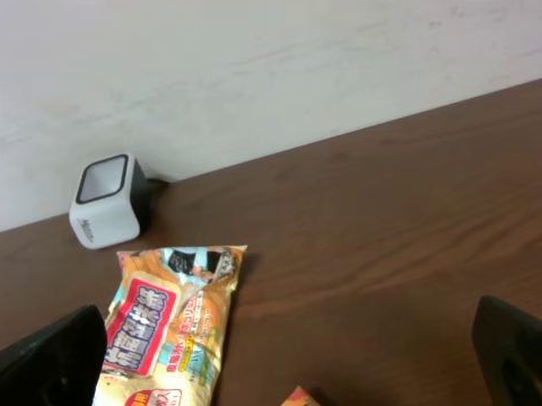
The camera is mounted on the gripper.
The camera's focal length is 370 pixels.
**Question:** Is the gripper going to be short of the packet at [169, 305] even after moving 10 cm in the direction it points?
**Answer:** yep

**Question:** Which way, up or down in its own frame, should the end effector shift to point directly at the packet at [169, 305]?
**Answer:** down

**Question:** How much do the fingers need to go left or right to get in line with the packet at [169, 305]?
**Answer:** left 9.6 cm

